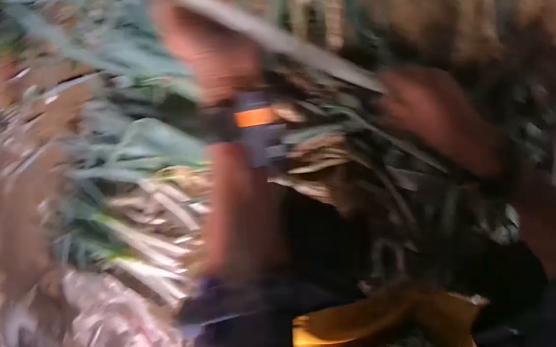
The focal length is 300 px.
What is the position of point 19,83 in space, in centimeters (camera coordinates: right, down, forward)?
(-128.6, -43.2, 102.1)

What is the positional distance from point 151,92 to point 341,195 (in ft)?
1.91

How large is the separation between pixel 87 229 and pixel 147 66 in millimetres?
604

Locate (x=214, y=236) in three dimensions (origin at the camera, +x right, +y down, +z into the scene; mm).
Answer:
(-64, 65, 299)

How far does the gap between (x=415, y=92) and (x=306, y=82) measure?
0.48 m

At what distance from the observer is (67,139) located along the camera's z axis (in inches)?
36.74

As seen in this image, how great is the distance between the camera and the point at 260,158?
0.899ft

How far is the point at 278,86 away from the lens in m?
0.75

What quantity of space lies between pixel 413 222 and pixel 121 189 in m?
0.85

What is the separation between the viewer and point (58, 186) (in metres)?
0.93

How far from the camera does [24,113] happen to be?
1.02 meters

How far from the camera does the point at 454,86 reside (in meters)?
0.28

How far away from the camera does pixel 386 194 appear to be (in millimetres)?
688

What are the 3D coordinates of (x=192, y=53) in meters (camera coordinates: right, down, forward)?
(-0.082, -0.117, 0.266)

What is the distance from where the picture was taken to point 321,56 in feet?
1.05

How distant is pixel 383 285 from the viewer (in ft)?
2.42
